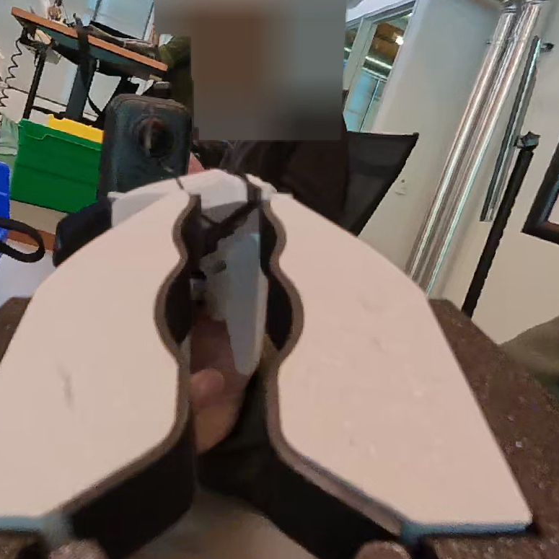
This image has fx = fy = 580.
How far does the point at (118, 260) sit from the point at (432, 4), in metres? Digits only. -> 4.56
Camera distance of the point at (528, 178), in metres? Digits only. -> 3.60
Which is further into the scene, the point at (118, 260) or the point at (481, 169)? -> point at (481, 169)
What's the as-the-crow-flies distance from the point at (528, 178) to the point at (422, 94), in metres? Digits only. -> 1.08
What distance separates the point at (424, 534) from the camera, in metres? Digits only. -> 0.07
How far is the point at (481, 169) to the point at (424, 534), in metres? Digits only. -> 4.23
